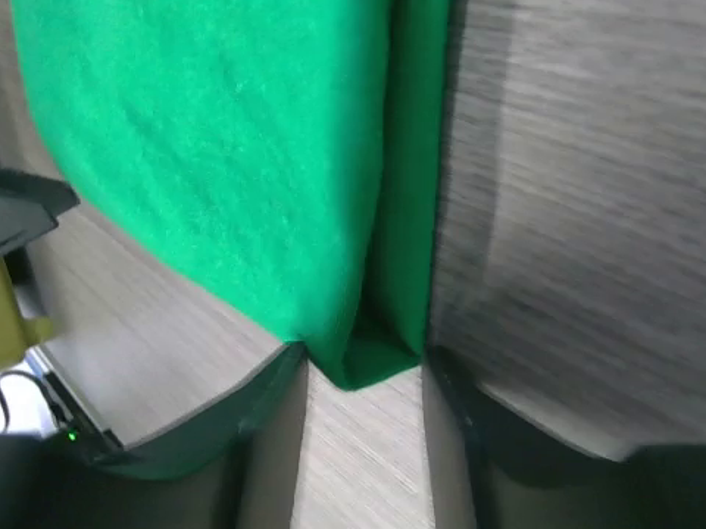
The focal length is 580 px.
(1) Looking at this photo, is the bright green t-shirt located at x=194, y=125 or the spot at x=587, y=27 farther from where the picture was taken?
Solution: bright green t-shirt located at x=194, y=125
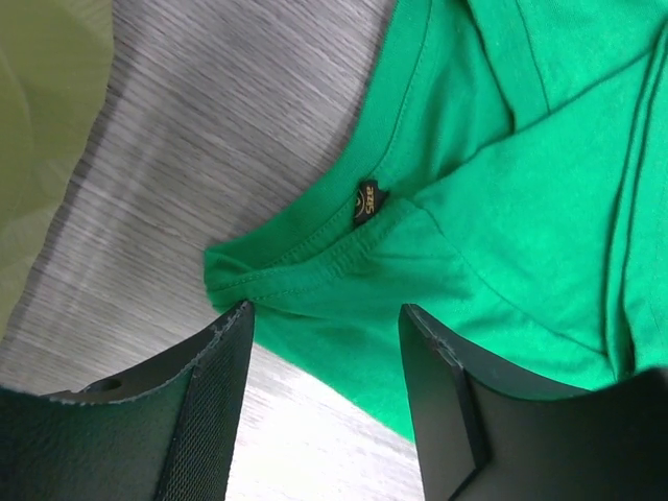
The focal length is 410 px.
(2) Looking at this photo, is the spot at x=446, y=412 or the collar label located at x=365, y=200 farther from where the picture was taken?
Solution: collar label located at x=365, y=200
